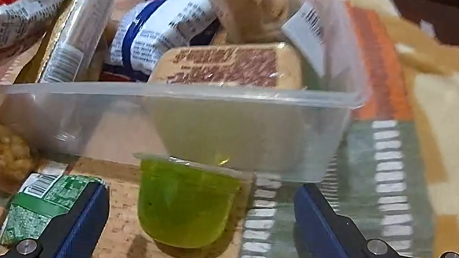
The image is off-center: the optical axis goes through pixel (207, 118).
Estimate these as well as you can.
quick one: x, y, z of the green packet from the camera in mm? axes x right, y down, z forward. (-86, 48, 139)
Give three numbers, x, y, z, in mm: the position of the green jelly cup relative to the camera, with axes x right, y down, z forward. (-6, 37, 119)
